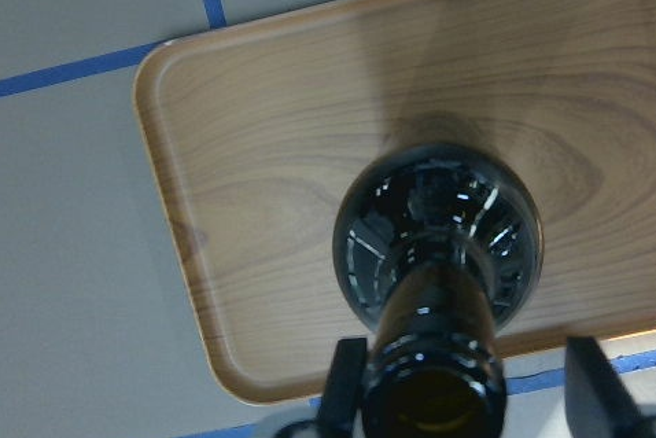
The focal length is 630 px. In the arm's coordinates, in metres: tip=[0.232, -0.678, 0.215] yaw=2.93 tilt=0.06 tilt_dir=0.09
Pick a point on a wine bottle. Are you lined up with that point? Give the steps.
Wine bottle: pixel (435, 240)
Going straight down, the gripper lands at: (460, 198)
Error right in the image: about -0.009 m
Error up in the image: about 0.027 m (measured parallel to the ground, though from here the point appears below the landing spot)
Image right, in the arm's axes = (cos(yaw), sin(yaw)) = (cos(2.93), sin(2.93)) = (-0.978, 0.210)
Image up, in the arm's axes = (-sin(yaw), cos(yaw)) = (-0.210, -0.978)
Move = error right * image right + error up * image up = -0.009 * (-0.978, 0.210) + 0.027 * (-0.210, -0.978) = (0.003, -0.028) m
Target = tip + move = (0.232, -0.678) + (0.003, -0.028) = (0.235, -0.706) m
Distance to move = sqrt(0.003^2 + (-0.028)^2) = 0.028 m
Lined up (within 0.02 m)? 0.028 >= 0.02, so no
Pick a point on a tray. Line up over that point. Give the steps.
Tray: pixel (291, 131)
Going straight down, the gripper lands at: (460, 198)
Error right in the image: about -0.098 m
Error up in the image: about 0.039 m
Image right, in the arm's axes = (cos(yaw), sin(yaw)) = (cos(2.93), sin(2.93)) = (-0.978, 0.210)
Image up, in the arm's axes = (-sin(yaw), cos(yaw)) = (-0.210, -0.978)
Move = error right * image right + error up * image up = -0.098 * (-0.978, 0.210) + 0.039 * (-0.210, -0.978) = (0.088, -0.059) m
Target = tip + move = (0.232, -0.678) + (0.088, -0.059) = (0.320, -0.737) m
Distance to move = sqrt(0.088^2 + (-0.059)^2) = 0.106 m
Lined up to begin with (within 0.02 m)? 0.106 >= 0.02, so no
